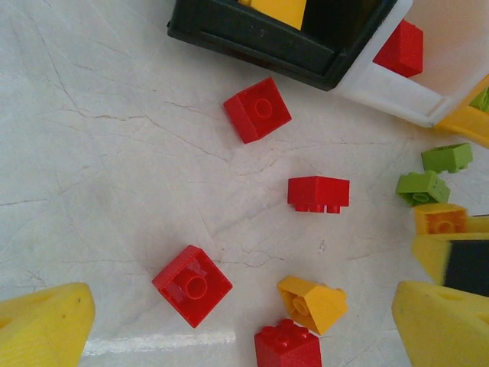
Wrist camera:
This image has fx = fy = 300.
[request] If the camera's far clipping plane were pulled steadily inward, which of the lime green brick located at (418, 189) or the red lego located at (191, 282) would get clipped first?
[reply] The lime green brick.
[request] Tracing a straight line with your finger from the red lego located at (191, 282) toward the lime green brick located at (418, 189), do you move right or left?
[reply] Right.
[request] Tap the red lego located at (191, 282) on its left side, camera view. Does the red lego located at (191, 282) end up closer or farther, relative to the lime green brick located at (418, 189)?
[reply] Closer.
